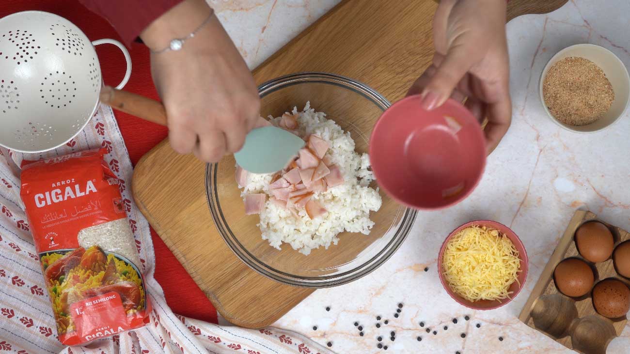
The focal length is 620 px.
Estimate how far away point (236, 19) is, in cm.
76.9
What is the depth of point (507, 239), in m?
0.740
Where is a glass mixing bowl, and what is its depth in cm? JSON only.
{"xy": [350, 246], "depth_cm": 74.2}
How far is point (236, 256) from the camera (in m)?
0.744
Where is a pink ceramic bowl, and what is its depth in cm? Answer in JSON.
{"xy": [428, 154], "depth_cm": 59.3}
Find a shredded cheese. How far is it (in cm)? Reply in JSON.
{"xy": [480, 264], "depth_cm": 73.2}
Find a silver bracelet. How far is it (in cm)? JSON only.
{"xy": [181, 41], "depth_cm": 54.5}
